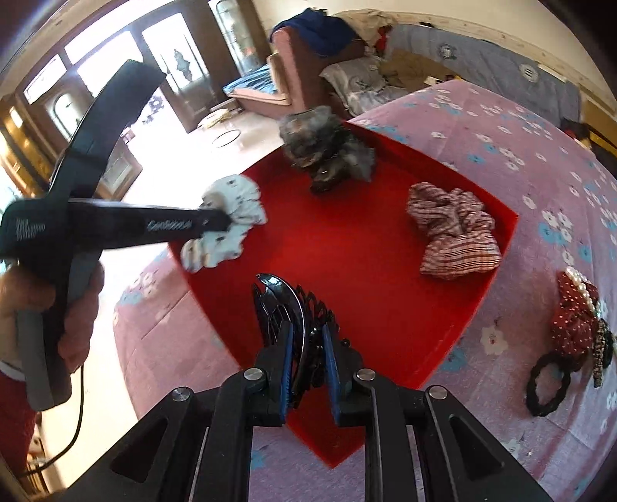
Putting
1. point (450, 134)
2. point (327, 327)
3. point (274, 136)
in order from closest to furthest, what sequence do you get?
1. point (327, 327)
2. point (450, 134)
3. point (274, 136)

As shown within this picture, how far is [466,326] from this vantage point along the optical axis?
11.3 cm

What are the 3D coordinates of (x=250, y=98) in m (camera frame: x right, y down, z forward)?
(-0.541, -1.692, 1.905)

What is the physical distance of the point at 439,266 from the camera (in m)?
0.150

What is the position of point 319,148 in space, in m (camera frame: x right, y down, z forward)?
(0.013, -0.105, 0.193)

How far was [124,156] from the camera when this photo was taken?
2.103 meters

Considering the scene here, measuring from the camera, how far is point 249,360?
161mm

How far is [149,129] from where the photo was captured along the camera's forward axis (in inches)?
106.87

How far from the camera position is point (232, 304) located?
0.616 feet

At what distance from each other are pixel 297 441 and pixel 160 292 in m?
0.194

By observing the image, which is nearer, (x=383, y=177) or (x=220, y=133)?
(x=383, y=177)

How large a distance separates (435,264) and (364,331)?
0.229ft

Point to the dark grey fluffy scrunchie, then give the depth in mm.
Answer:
[328, 151], 194 mm

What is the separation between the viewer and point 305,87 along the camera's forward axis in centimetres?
130.9

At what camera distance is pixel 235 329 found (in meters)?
0.176

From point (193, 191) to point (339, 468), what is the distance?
199.6 centimetres

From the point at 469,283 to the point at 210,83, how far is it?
357.7 centimetres

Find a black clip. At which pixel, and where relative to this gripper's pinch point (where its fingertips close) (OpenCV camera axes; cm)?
[285,309], offset (-1.2, -1.2, 0.5)

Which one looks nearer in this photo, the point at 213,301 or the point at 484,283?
the point at 484,283
